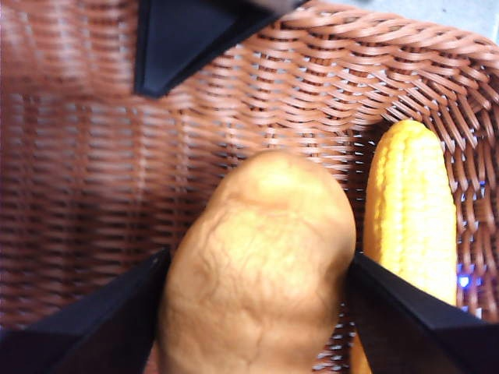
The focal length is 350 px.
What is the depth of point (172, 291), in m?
0.106
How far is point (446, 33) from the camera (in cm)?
16.8
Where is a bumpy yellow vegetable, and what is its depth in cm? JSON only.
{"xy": [410, 210], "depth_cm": 17.7}
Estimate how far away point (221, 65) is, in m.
0.181
